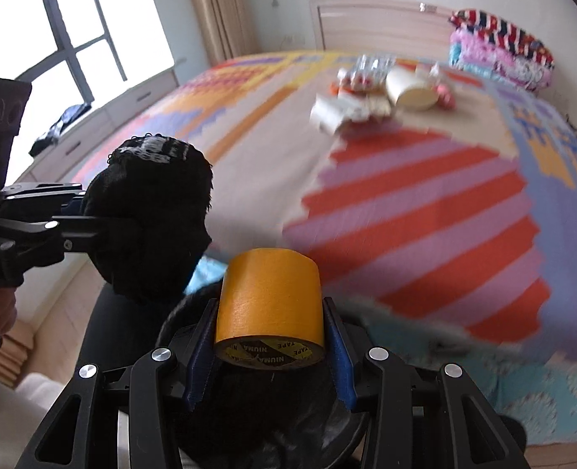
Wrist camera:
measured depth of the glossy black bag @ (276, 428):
10.2 in
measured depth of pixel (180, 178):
4.6 in
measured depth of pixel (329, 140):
8.6 in
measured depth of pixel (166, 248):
4.2 in
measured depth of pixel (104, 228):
3.9 in
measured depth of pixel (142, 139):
4.5 in
